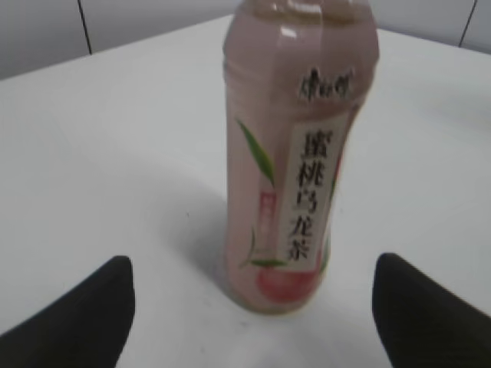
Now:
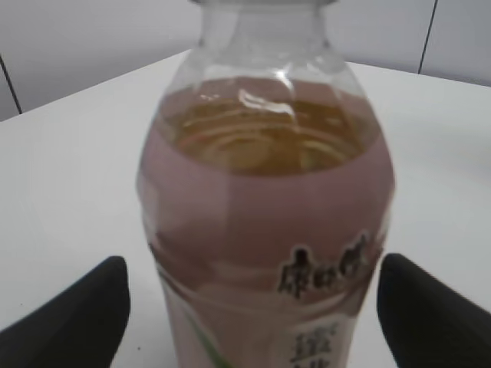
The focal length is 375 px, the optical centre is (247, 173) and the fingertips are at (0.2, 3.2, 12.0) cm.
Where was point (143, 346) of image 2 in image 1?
[191, 213]
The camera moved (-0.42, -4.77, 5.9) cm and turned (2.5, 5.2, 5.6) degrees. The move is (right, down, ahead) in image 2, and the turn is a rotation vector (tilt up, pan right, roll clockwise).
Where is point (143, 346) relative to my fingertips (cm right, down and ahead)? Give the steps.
In image 1: (191, 213)
Lens distortion: small
With the camera's turn undone = (191, 213) rotated by (-2.5, -5.2, -5.6) degrees = (160, 238)
Disparity in y = 238 − 346 = -108 px
Pixels from centre = 238 − 173 = 65 px
Depth = (focal length × move down − pixels from centre × move ahead) / disparity = (375 × (-4.77) − 65 × 5.9) / (-108) = (-1788.75 − 383.5) / (-108) = -2172.25 / (-108) = 20.1 cm
Right of the camera = (x − centre x) × depth / focal length = (143 − 247) × 20.1 / 375 = -5.6 cm
Down from the camera = (y − centre y) × depth / focal length = (346 − 173) × 20.1 / 375 = 9.3 cm
From the fingertips = (right, down, depth) − fingertips = (-5.6, 9.3, 20.1) − (0.2, 3.2, 12.0) = (-5.8, 6.1, 8.1) cm
Between the fingers? no
